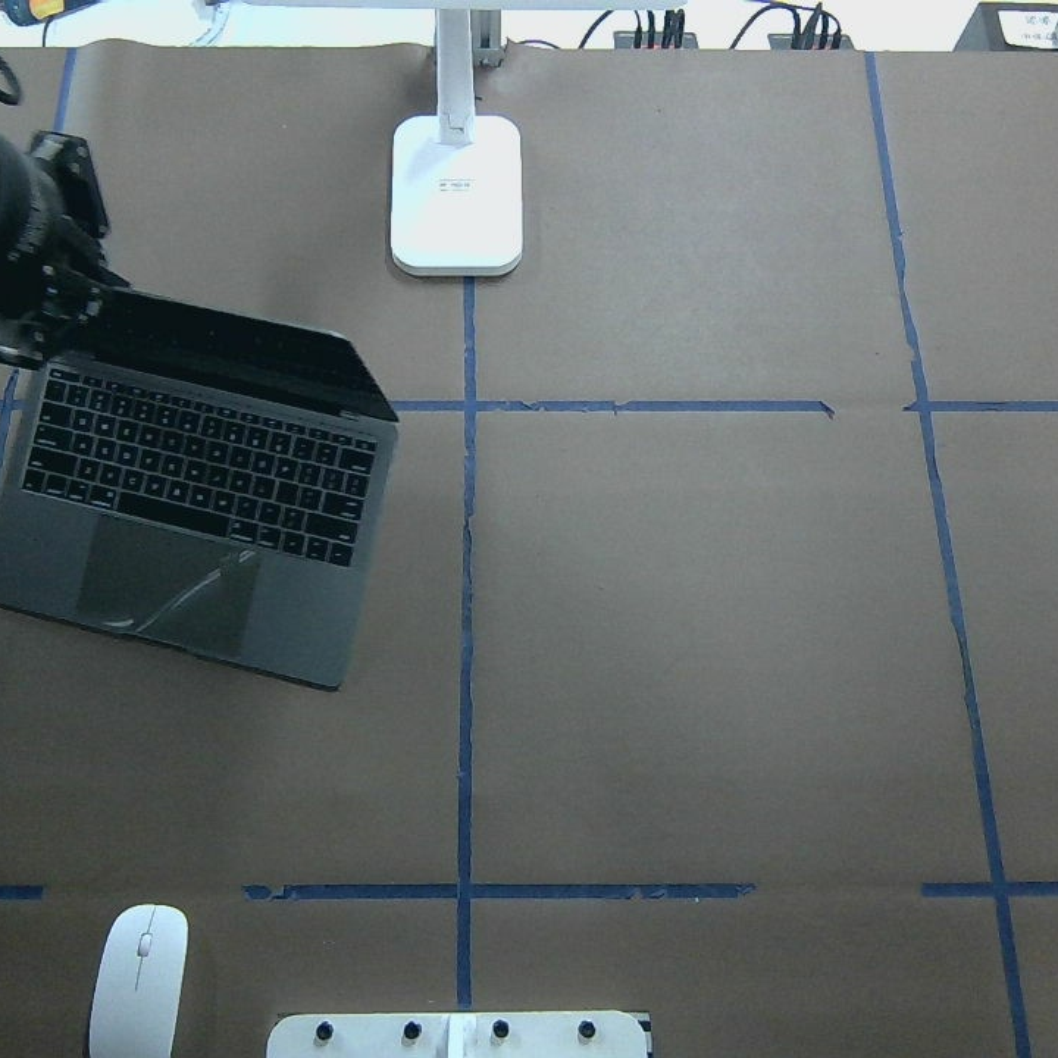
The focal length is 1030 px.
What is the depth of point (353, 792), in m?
0.784
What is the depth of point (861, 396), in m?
0.902
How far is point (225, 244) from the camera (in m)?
0.953
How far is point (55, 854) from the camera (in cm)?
76.3
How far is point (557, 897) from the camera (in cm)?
75.7
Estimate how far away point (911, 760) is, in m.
0.793
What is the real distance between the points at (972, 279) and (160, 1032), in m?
0.912
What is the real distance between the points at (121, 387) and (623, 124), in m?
0.546
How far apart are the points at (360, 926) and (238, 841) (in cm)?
11.1
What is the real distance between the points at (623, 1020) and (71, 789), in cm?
44.0
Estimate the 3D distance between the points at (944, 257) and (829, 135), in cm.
16.8
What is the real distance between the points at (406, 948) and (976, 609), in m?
0.520
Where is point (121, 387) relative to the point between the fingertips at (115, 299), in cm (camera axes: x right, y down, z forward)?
-6.5, 2.9, 18.9
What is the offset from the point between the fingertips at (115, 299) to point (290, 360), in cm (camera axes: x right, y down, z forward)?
7.1, 0.7, 18.9
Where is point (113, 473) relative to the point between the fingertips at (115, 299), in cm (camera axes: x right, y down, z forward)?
-7.0, 9.8, 18.7
